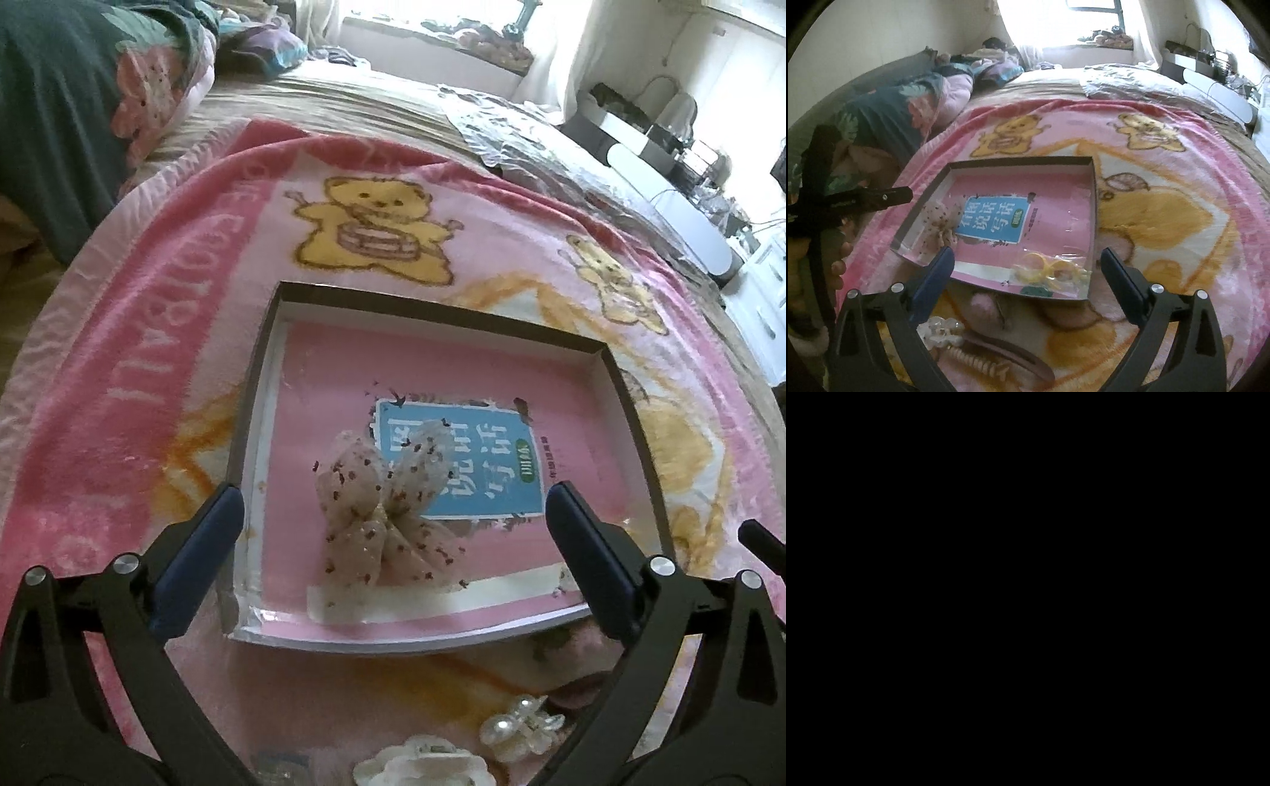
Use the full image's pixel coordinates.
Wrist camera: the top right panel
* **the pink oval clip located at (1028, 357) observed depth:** 5 in
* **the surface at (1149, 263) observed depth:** 7 in
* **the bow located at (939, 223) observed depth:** 11 in
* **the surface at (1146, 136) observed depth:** 15 in
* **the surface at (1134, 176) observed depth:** 12 in
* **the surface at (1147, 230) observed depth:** 9 in
